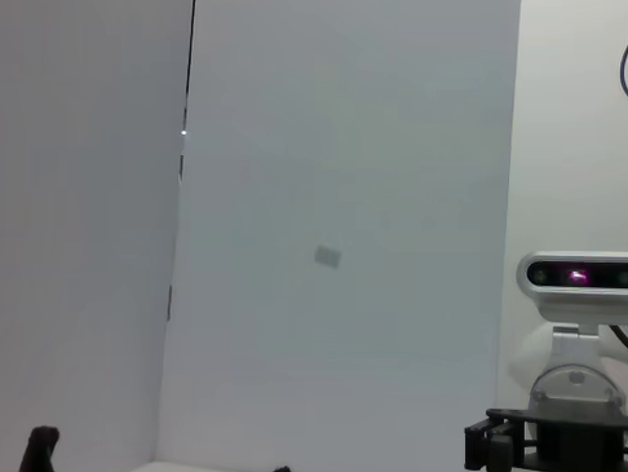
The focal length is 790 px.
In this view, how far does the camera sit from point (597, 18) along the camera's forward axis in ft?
5.445

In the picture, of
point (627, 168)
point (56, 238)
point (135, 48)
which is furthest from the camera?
point (627, 168)

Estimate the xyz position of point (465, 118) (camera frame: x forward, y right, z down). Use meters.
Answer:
(0.916, 0.177, -0.137)

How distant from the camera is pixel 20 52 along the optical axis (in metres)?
0.701

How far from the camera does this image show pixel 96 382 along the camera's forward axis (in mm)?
860

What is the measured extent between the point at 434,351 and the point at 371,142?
25.5 cm

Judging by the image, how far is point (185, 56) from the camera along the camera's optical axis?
0.990 metres

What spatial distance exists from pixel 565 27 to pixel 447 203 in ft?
3.034

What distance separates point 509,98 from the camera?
2.979 feet

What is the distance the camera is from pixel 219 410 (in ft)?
3.179

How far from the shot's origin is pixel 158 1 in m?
0.919

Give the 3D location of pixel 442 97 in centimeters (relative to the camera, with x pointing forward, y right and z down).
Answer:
(92.2, 15.1, -16.3)

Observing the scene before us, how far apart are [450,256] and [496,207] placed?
0.077m

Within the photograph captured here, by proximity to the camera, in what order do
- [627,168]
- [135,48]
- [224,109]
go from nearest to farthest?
[135,48], [224,109], [627,168]

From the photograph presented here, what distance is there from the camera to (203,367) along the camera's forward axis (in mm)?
976

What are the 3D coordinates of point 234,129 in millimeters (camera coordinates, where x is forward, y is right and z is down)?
(979, -99, -133)

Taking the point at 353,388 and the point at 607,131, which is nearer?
the point at 353,388

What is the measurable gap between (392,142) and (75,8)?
1.253 ft

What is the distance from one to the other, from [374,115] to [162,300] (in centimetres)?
34.7

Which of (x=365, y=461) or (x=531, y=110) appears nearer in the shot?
(x=365, y=461)

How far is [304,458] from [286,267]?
0.227m

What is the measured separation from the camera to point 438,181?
91.9cm
